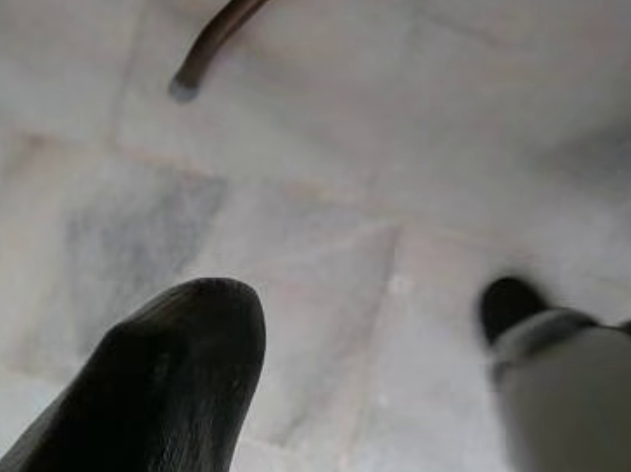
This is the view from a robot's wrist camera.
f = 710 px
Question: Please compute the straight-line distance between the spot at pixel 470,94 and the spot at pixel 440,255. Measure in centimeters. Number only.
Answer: 15.0

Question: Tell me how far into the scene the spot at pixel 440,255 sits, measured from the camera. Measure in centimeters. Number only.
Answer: 64.2

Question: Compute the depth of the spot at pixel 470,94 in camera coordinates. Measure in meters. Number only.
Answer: 0.637

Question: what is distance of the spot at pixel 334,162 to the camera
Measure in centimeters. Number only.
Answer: 67.1

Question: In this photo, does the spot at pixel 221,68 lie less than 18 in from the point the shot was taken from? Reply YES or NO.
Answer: NO

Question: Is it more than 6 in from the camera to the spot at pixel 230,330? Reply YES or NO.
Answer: NO

